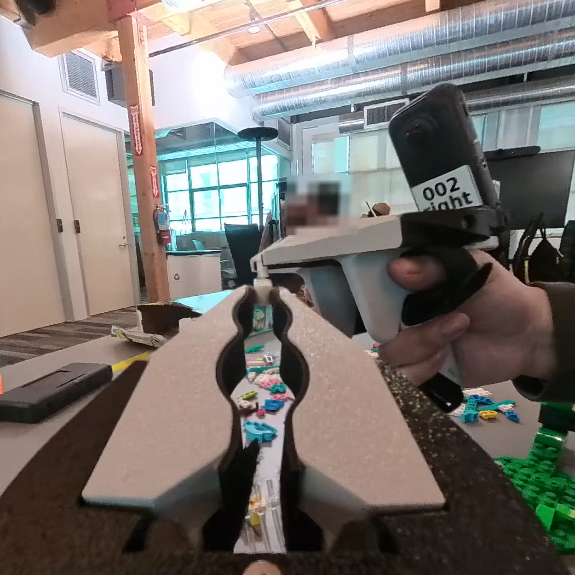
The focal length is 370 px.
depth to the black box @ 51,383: 0.4 m
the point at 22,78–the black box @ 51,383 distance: 4.8 m
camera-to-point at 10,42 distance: 3.8 m
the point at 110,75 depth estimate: 4.9 m
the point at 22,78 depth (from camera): 3.8 m
